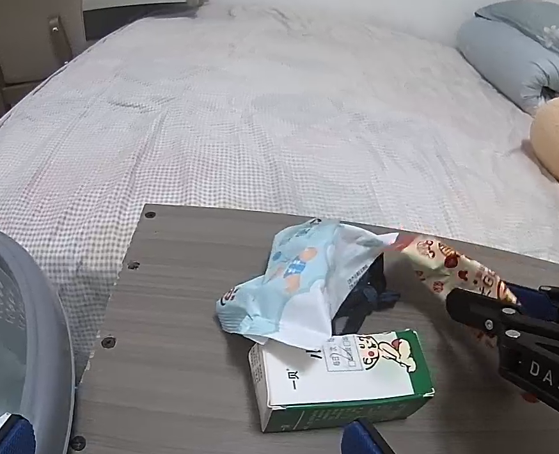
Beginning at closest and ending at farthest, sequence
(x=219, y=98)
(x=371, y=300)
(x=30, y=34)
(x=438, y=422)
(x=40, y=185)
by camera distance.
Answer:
(x=438, y=422) < (x=371, y=300) < (x=40, y=185) < (x=219, y=98) < (x=30, y=34)

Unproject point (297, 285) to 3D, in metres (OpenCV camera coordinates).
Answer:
(0.008, 0.025, 0.170)

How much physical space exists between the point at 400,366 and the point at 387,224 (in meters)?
0.298

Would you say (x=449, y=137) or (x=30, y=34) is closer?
(x=449, y=137)

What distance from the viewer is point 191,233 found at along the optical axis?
0.255 meters

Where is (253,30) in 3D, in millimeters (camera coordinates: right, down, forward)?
(-46, -609, 1104)

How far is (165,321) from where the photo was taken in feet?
0.657

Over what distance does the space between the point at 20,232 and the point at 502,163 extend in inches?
31.17

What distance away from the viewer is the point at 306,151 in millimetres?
543

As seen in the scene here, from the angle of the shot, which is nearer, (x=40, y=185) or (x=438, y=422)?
(x=438, y=422)

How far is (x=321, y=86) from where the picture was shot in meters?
0.764

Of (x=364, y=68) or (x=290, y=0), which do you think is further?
(x=290, y=0)

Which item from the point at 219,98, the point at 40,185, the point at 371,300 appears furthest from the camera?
the point at 219,98

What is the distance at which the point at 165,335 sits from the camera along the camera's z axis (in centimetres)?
19.4

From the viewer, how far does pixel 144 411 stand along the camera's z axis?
0.526ft

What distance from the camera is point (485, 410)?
185 mm

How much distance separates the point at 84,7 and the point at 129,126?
3.088ft

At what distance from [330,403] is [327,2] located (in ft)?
5.522

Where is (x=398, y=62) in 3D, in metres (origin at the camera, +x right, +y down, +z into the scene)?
(0.370, -0.495, 1.062)

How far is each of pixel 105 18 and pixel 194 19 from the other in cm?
34.9

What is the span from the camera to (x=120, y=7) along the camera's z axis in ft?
3.876

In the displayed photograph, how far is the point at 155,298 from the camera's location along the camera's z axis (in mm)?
211

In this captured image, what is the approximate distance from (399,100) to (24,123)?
71.9 cm
